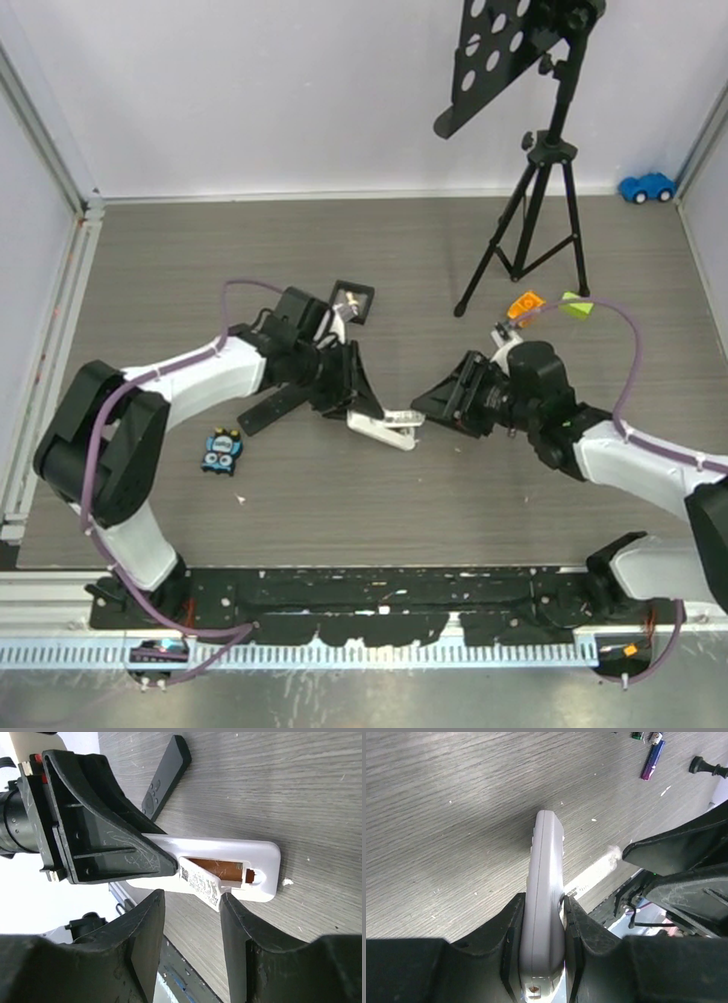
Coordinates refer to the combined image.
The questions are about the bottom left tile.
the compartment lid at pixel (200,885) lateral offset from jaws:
0.005 metres right
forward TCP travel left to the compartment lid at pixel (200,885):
0.017 metres
